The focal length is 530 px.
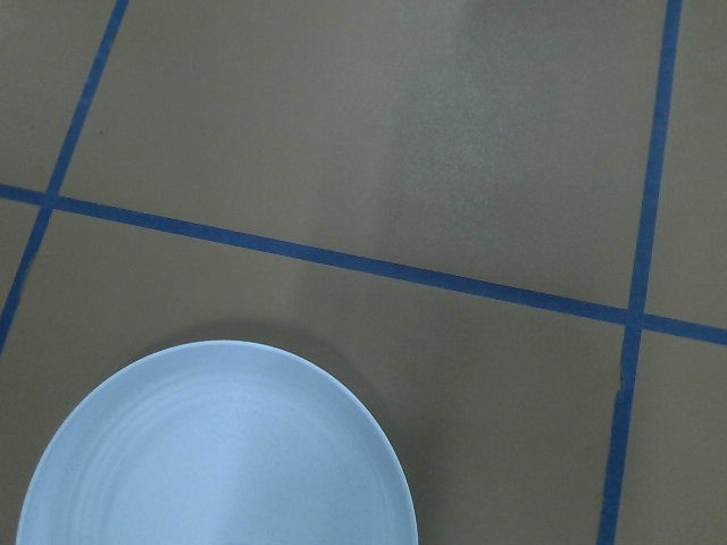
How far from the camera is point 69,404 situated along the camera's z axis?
0.341 m

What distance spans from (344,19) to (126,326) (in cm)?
26.6

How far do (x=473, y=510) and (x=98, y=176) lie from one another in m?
0.335

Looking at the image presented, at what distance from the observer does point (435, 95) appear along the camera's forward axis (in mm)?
368

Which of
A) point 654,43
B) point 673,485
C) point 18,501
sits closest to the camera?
point 673,485

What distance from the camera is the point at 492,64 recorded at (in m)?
0.370

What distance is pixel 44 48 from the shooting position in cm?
39.8

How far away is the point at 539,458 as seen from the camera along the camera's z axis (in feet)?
1.034

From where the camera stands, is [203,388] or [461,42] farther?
[461,42]

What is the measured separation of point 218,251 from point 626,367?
27.1 centimetres

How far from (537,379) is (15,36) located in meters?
0.457

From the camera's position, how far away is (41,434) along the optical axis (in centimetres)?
33.9

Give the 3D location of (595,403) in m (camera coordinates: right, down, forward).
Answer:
(0.140, 0.081, 0.319)

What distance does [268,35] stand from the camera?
1.268ft

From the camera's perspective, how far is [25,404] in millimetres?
343

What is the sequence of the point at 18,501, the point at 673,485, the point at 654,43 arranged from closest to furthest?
the point at 673,485 → the point at 18,501 → the point at 654,43

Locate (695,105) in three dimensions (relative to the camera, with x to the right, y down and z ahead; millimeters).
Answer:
(223, -112, 354)

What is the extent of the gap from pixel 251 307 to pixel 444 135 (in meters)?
0.175

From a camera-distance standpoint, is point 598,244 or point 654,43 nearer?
point 598,244

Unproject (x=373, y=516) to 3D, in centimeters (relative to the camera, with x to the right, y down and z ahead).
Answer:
(0.5, 14.4, 30.8)

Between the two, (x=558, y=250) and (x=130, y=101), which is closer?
(x=558, y=250)

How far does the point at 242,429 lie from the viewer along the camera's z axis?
0.325 m

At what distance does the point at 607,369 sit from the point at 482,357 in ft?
0.249
